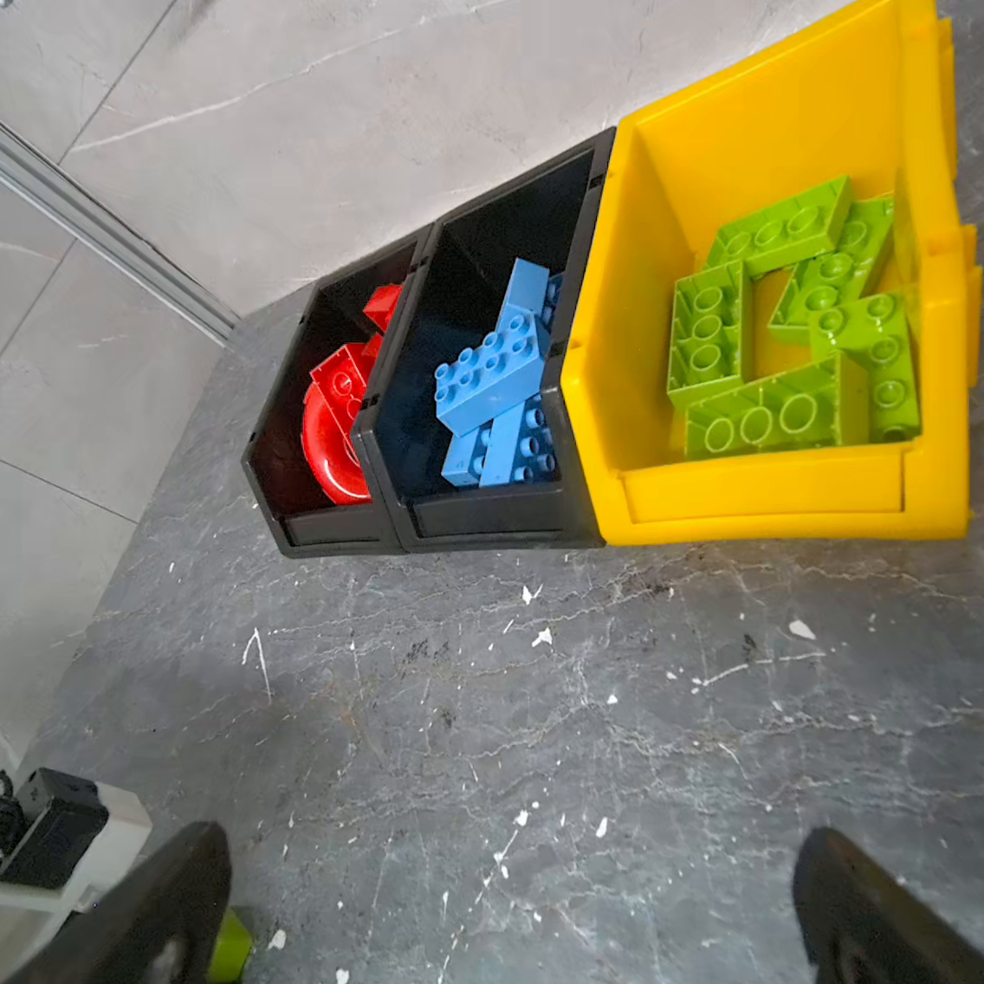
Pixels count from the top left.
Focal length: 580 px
**Is the gripper pointing at the yellow container seen at (754, 490) tightly enough, meaning within 0.05 m?**
no

**Compute the distance along the gripper's forward axis from the finger tips to the yellow container seen at (754, 490). Measure in m. A rough figure will do.**
0.12 m

